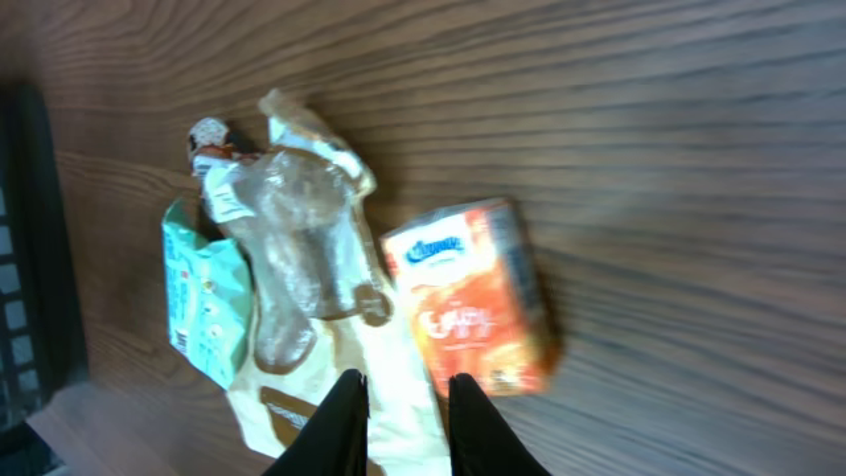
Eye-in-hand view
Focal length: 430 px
measured fingertip distance to the soft teal-and-white Kleenex tissue packet located at 206,271 (cm) = 19.7
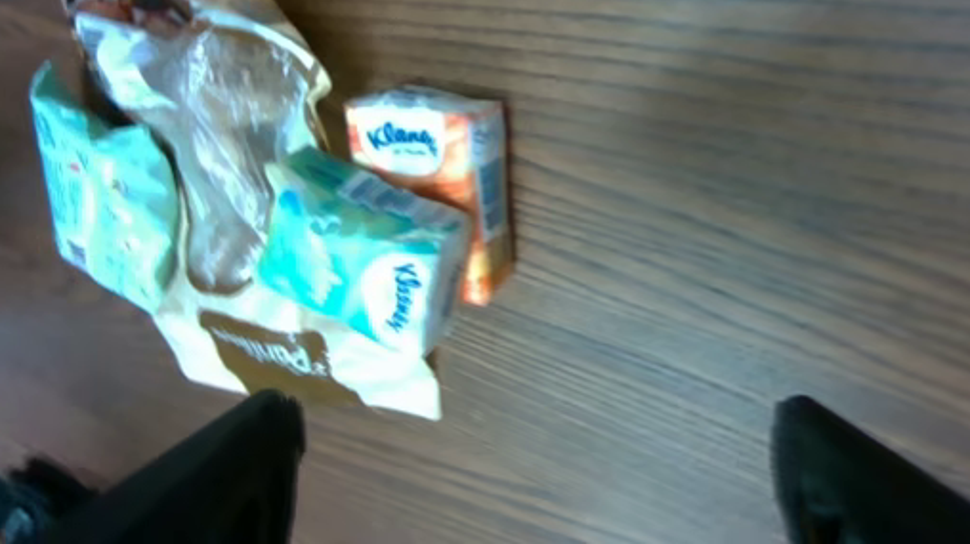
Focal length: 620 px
measured fingertip distance to the soft teal-and-white Kleenex tissue packet located at 367,245 (cm) = 12.0
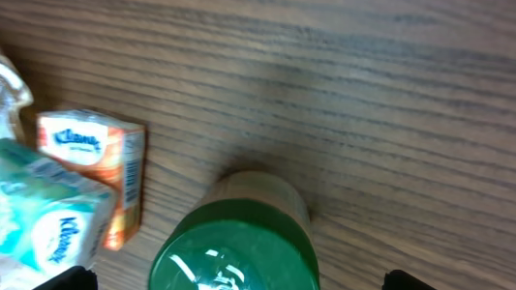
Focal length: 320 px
measured fingertip distance to the soft teal-and-white Kleenex tissue packet located at 33,211 (cm) = 11.5
